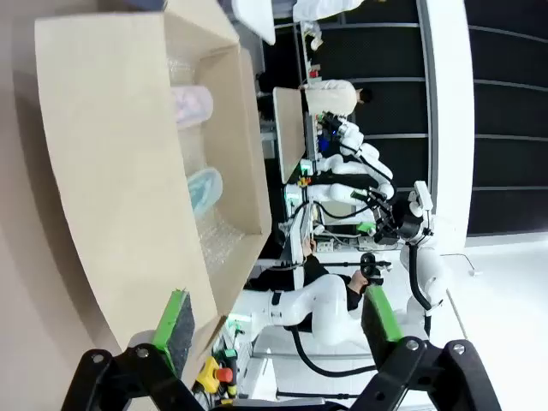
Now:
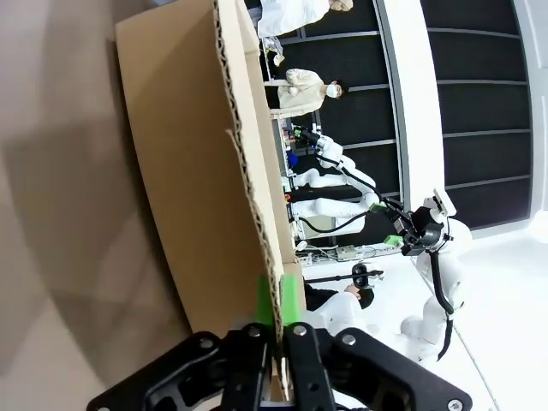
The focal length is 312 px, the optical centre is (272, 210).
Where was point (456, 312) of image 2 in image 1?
[434, 309]
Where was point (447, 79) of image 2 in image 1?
[485, 79]
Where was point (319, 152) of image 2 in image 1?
[340, 139]
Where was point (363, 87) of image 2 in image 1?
[399, 79]
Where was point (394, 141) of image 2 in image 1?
[426, 136]
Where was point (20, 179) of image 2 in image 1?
[22, 151]
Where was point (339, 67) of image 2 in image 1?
[376, 56]
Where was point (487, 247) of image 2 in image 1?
[508, 254]
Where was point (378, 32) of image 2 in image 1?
[417, 25]
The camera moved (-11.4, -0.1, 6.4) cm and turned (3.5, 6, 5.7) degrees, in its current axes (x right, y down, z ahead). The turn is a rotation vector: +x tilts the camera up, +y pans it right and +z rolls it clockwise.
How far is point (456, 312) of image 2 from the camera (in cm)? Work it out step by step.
Same point in image 1: (434, 309)
Lens distortion: too large to triangulate
Depth by eye ≈ 71.6 cm
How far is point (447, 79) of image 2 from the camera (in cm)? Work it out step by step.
Same point in image 1: (485, 79)
Lens distortion: too large to triangulate
Depth by eye ≈ 402.4 cm
